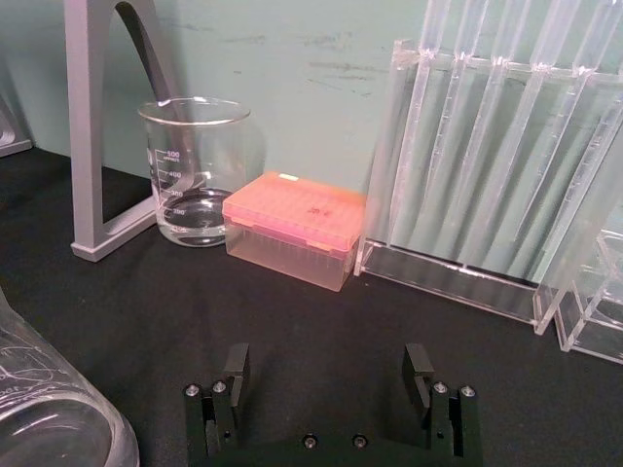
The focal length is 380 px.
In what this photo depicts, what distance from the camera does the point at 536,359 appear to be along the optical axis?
0.886 feet

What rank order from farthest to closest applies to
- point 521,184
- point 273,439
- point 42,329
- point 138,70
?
point 138,70 → point 521,184 → point 42,329 → point 273,439

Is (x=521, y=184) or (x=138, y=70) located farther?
(x=138, y=70)

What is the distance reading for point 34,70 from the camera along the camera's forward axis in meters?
0.47

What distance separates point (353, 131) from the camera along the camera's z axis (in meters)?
0.35

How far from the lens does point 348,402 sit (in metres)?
0.23

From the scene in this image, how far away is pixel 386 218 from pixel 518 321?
0.14 m

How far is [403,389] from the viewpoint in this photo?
0.24 meters

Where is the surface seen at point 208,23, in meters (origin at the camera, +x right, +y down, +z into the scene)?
(-0.094, -0.196, 0.356)

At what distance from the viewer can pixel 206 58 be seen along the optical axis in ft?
1.22

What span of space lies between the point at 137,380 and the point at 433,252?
27.6 centimetres

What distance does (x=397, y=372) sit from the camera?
0.825 ft

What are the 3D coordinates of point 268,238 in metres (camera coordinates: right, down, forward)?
(-0.034, 0.004, 0.321)

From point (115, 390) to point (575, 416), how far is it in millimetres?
278

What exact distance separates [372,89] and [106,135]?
1.113 ft

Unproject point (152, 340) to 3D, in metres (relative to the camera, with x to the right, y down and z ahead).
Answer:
(-0.106, 0.072, 0.259)

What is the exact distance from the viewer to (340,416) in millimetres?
221

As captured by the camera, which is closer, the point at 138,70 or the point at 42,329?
the point at 42,329

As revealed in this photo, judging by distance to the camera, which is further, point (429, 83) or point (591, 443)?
point (429, 83)

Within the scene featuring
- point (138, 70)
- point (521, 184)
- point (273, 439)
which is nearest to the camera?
point (273, 439)

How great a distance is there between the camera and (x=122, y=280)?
0.31 meters

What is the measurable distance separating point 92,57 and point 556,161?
35.8 cm

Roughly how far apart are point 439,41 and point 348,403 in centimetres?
26.3
